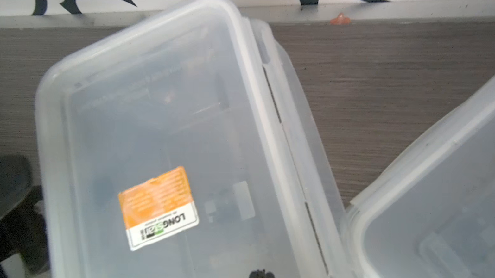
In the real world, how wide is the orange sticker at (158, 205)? 0.043 meters
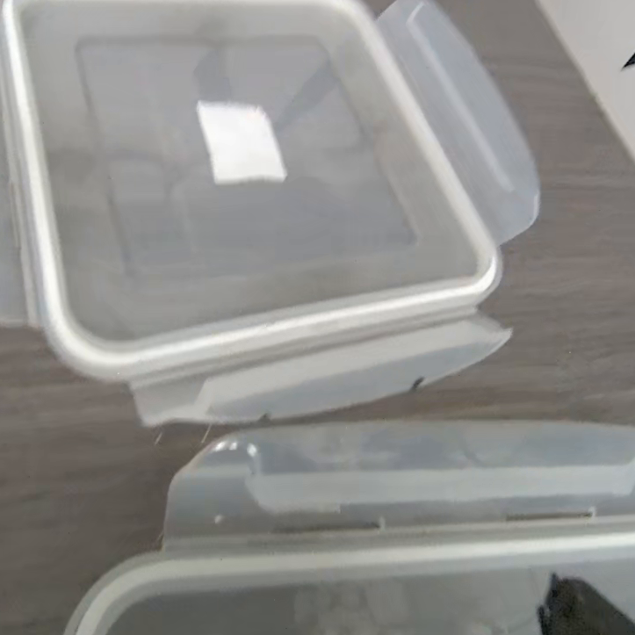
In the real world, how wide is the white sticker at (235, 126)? 0.028 meters
